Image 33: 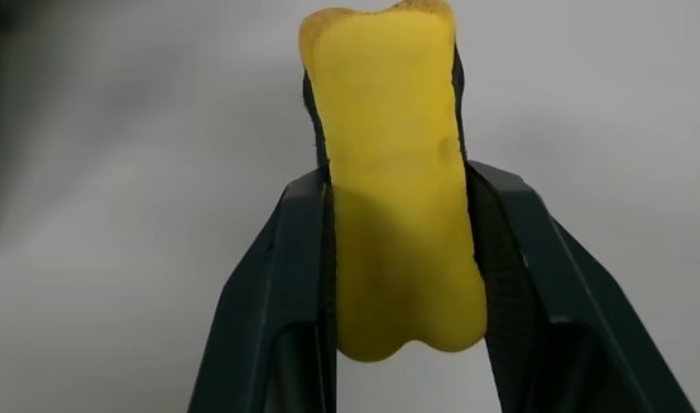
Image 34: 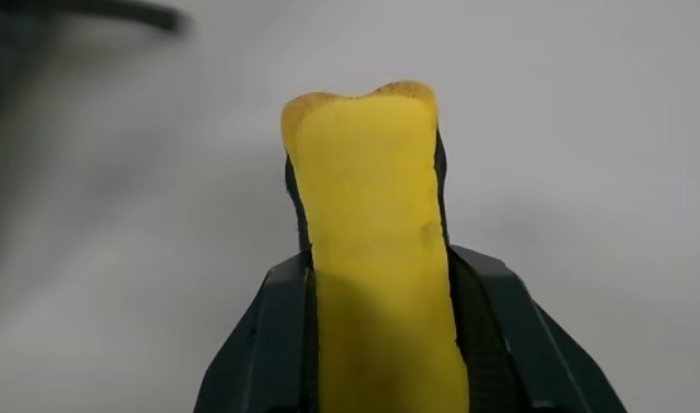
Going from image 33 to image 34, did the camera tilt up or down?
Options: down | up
up
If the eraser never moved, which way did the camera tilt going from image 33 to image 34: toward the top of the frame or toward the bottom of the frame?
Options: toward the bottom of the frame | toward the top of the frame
toward the top of the frame
